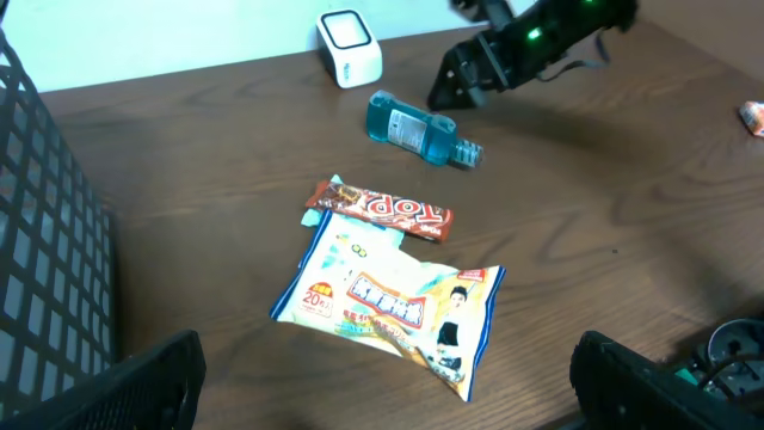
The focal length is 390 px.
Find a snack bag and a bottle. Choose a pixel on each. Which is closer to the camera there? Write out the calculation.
Snack bag: pixel (410, 306), depth ≈ 39.9 cm
Bottle: pixel (418, 130), depth ≈ 55.5 cm
Depths: 39.9 < 55.5
Closer: snack bag
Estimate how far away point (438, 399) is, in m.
0.378
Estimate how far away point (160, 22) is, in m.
0.631
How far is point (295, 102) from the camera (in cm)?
65.7
